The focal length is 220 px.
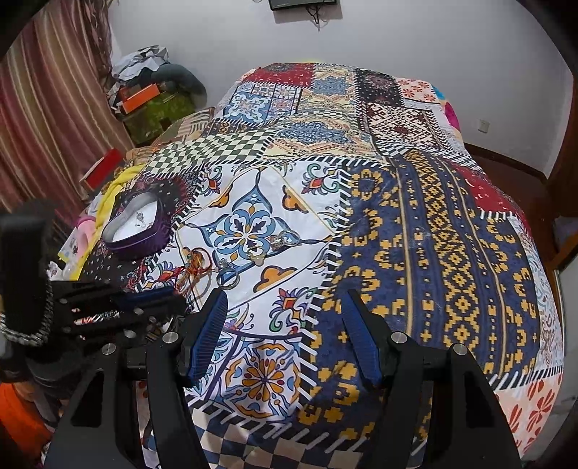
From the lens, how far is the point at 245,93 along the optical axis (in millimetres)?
568

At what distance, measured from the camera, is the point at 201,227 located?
0.254 m

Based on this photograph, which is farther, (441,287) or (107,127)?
(107,127)

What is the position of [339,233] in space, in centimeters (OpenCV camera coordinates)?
(5.4, -0.5, 20.8)

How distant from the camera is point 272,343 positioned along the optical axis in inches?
6.00

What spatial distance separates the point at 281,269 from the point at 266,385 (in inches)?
4.17

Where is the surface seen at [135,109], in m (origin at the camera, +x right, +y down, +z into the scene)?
(-1.045, -0.924, 1.138)

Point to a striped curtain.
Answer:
[47, 119]

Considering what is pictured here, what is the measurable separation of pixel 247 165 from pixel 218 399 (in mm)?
259

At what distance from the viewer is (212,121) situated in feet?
1.761

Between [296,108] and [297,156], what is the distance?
379 mm

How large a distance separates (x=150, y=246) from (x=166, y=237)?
0.94 inches

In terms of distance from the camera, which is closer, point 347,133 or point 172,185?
point 172,185

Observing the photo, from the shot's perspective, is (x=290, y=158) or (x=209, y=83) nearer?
(x=290, y=158)

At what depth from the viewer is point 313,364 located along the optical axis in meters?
0.119

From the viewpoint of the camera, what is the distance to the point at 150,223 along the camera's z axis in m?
0.243

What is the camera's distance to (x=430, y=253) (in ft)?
0.437

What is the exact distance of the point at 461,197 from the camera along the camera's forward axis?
0.544ft
